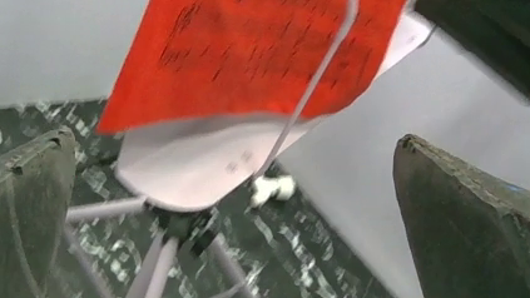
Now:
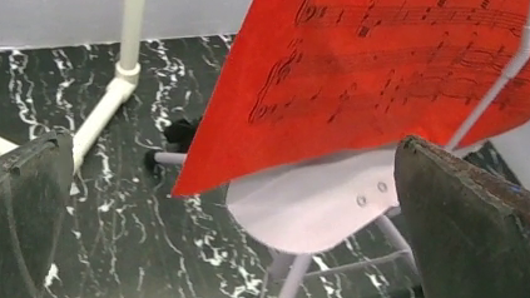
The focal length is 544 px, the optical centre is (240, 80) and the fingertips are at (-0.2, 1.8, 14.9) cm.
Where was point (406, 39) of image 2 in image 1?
[266, 12]
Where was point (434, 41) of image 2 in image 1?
[284, 20]
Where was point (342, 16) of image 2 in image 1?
out of view
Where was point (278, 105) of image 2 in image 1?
[180, 54]
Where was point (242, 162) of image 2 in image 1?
[150, 107]
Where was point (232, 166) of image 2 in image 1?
[143, 110]
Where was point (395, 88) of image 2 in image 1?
[258, 58]
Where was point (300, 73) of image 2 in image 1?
[196, 25]
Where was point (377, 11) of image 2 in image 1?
out of view
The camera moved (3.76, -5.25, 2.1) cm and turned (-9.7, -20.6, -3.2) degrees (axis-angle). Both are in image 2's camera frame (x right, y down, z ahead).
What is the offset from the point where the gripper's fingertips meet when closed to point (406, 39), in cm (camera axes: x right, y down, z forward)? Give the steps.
Same point in image 1: (266, 12)
Lens distortion: small
With the camera's turn undone = (266, 12) rotated by (9.7, 20.6, 3.2) degrees = (488, -89)
Shift in y = -89 − 39 = -128 px
Pixels from centre = -89 − 80 = -169 px
Depth = (focal length × move down − pixels from centre × move ahead) ÷ shift = (544 × (-5.25) − (-169) × 2.1) ÷ (-128) = (-2856 − (-354.9)) ÷ (-128) = -2501.1 ÷ (-128) = 19.5 cm
Right of the camera = (x − centre x) × depth ÷ focal length = (406 − 240) × 19.5 ÷ 544 = 6.0 cm
Down from the camera = (y − centre y) × depth ÷ focal length = (39 − 80) × 19.5 ÷ 544 = -1.5 cm
From the fingertips = (right, down, depth) − fingertips = (6.0, -1.5, 19.5) − (-0.2, 1.8, 14.9) = (6.2, -3.3, 4.6) cm
If I closed now, would that point be between the fingertips? no
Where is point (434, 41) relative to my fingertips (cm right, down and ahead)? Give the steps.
Same point in image 1: (284, 20)
Lens distortion: small
With the camera's turn undone = (284, 20) rotated by (9.7, 20.6, 3.2) degrees = (509, -80)
Shift in y = -80 − 41 = -121 px
Pixels from centre = -80 − 80 = -160 px
Depth = (focal length × move down − pixels from centre × move ahead) ÷ shift = (544 × (-5.25) − (-160) × 2.1) ÷ (-121) = (-2856 − (-336)) ÷ (-121) = -2520 ÷ (-121) = 20.8 cm
Right of the camera = (x − centre x) × depth ÷ focal length = (434 − 240) × 20.8 ÷ 544 = 7.4 cm
Down from the camera = (y − centre y) × depth ÷ focal length = (41 − 80) × 20.8 ÷ 544 = -1.5 cm
From the fingertips = (right, down, depth) − fingertips = (7.4, -1.5, 20.8) − (-0.2, 1.8, 14.9) = (7.6, -3.3, 5.9) cm
If I closed now, would that point be between the fingertips? no
